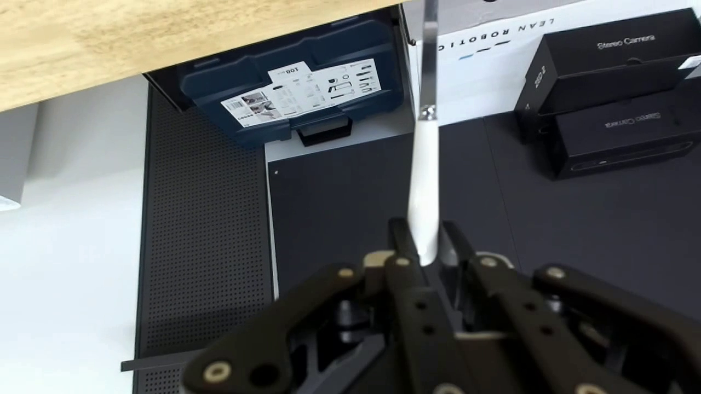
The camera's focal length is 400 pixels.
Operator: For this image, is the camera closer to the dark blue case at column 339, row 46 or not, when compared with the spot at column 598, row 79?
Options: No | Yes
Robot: No
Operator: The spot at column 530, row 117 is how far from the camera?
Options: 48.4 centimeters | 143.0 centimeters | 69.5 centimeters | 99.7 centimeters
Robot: 69.5 centimeters
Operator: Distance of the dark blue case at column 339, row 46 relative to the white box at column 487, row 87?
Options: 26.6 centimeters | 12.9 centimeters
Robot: 26.6 centimeters
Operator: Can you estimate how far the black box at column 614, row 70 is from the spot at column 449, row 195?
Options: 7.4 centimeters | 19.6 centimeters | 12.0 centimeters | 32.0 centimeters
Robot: 32.0 centimeters
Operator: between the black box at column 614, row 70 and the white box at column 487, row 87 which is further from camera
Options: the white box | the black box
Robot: the white box
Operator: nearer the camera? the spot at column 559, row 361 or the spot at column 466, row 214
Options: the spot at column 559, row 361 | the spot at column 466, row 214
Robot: the spot at column 559, row 361
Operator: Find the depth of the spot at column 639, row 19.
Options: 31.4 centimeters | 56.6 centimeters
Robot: 56.6 centimeters
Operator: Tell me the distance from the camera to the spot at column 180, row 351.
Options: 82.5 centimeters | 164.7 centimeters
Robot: 82.5 centimeters
